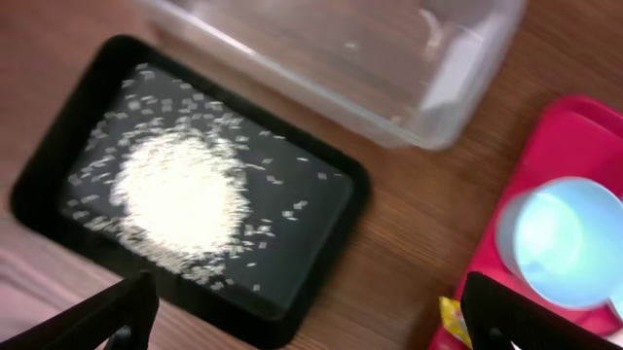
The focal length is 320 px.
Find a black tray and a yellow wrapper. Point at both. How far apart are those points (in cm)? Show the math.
Black tray: pixel (260, 315), depth ≈ 30.8 cm
Yellow wrapper: pixel (453, 321), depth ≈ 31.4 cm
Gap in the image plane ≈ 19.2 cm
Depth gap = 31.4 - 30.8 = 0.6 cm
Distance = √(gap in the image plane² + depth gap²) = √(19.2² + 0.6²) = 19.2 cm
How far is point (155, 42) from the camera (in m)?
0.312
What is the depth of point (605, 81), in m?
0.350
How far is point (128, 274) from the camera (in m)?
0.293
